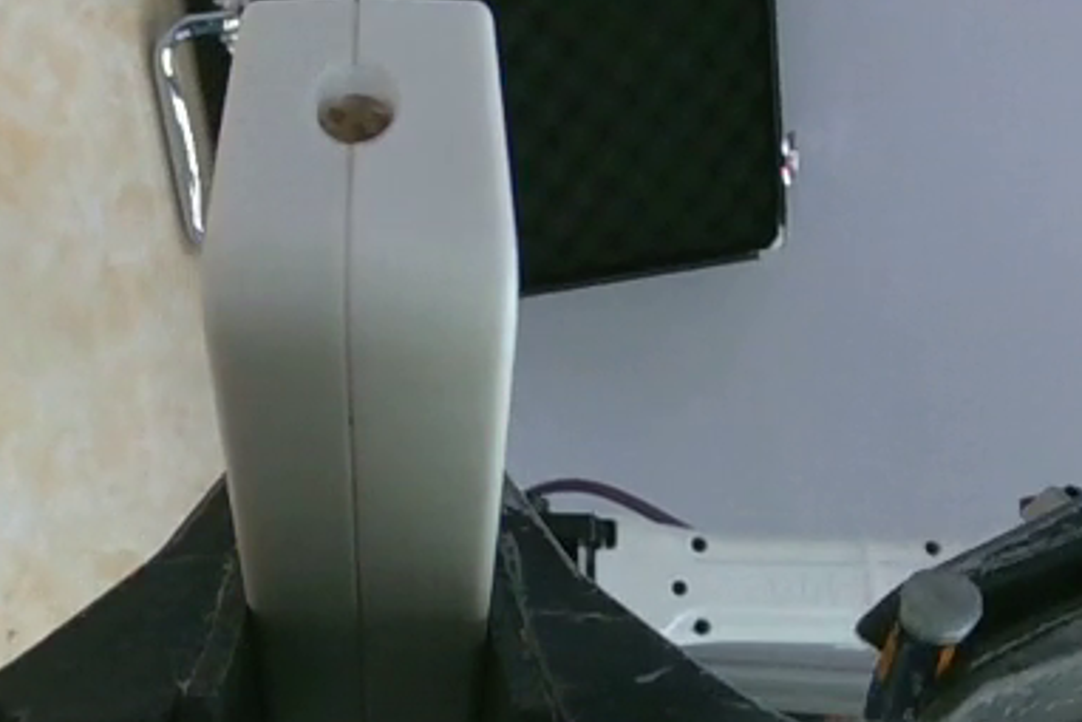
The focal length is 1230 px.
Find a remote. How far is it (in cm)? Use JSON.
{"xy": [358, 335], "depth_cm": 7.5}
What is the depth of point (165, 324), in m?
0.516
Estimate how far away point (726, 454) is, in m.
0.851
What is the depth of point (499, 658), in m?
0.093
